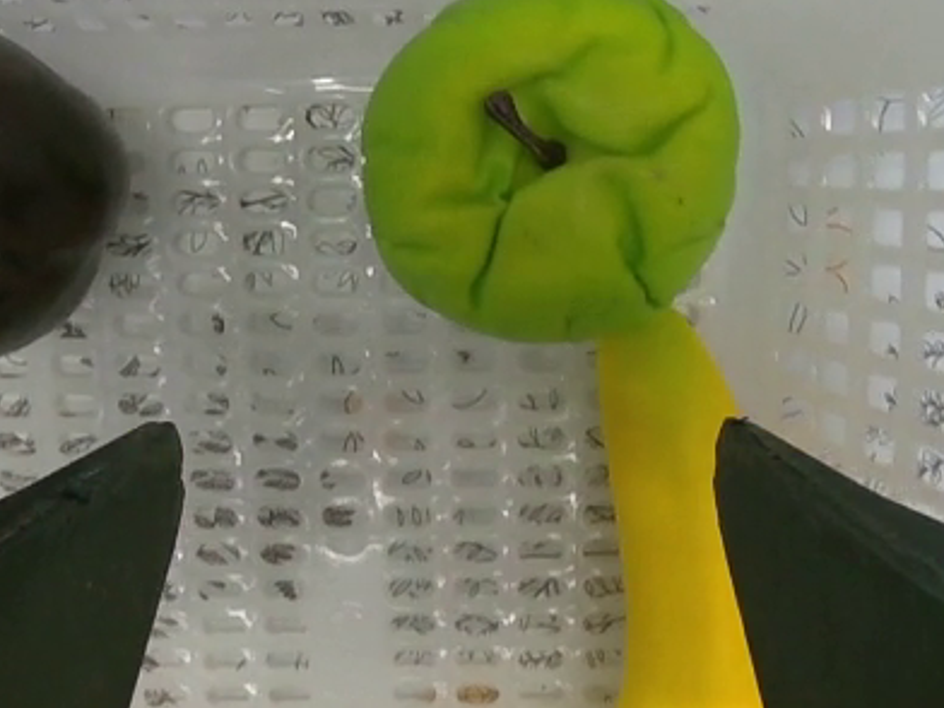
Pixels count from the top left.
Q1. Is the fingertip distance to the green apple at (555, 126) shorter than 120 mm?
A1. yep

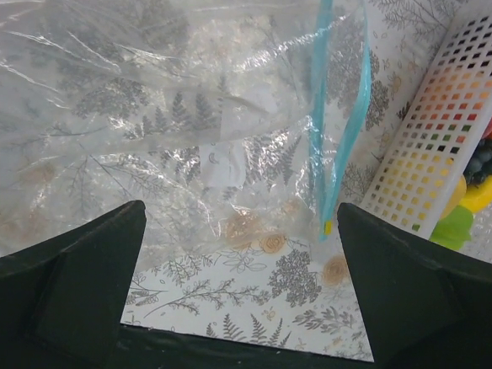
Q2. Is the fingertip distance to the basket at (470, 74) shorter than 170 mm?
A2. nope

